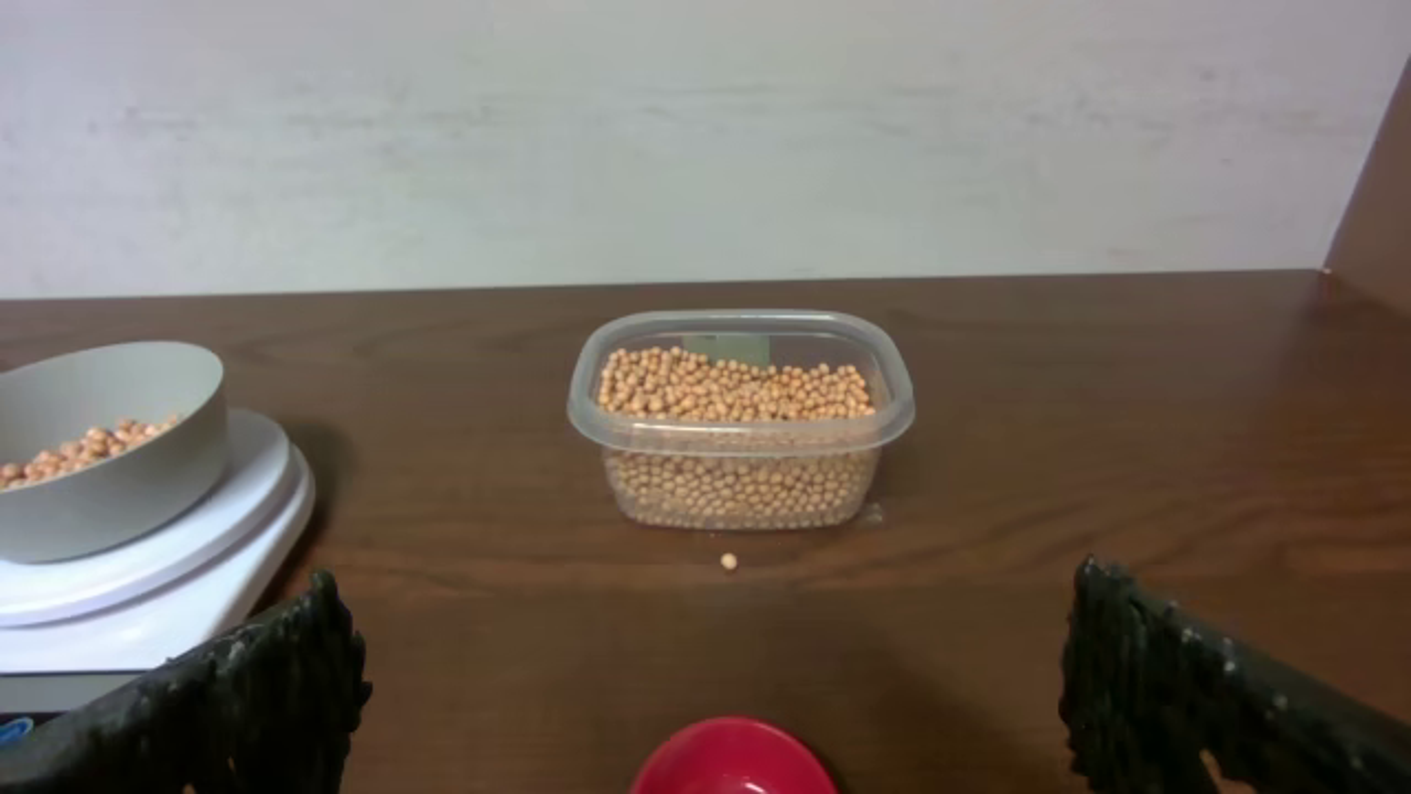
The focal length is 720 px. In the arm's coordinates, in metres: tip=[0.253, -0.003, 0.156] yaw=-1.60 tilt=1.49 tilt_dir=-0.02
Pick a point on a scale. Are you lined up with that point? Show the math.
Scale: pixel (111, 609)
Spot straight below the gripper: below the picture
Gap right in the picture ≈ -0.243 m
Gap up in the picture ≈ 0.138 m
Picture right, in the arm's axes = (cos(yaw), sin(yaw)) = (cos(-1.60), sin(-1.60)) = (-0.029, -1.000)
Picture up, in the arm's axes = (-sin(yaw), cos(yaw)) = (1.000, -0.029)
Move = gap right · picture right + gap up · picture up = -0.243 · (-0.029, -1.000) + 0.138 · (1.000, -0.029) = (0.145, 0.239) m
Target = tip + move = (0.253, -0.003) + (0.145, 0.239) = (0.398, 0.236) m
Distance to move = √(0.145² + 0.239²) = 0.280 m
Lined up (within 0.02 m)? 0.280 ≥ 0.02, so no
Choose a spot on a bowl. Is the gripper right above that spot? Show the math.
Bowl: pixel (733, 757)
Spot straight below the gripper: below the picture
Gap right in the picture ≈ 0.005 m
Gap up in the picture ≈ 0.074 m
Picture right, in the arm's axes = (cos(yaw), sin(yaw)) = (cos(-1.60), sin(-1.60)) = (-0.029, -1.000)
Picture up, in the arm's axes = (-sin(yaw), cos(yaw)) = (1.000, -0.029)
Move = gap right · picture right + gap up · picture up = 0.005 · (-0.029, -1.000) + 0.074 · (1.000, -0.029) = (0.074, -0.007) m
Target = tip + move = (0.253, -0.003) + (0.074, -0.007) = (0.327, -0.010) m
Distance to move = √(0.074² + (-0.007)²) = 0.074 m
Lined up (within 0.02 m)? 0.074 ≥ 0.02, so no
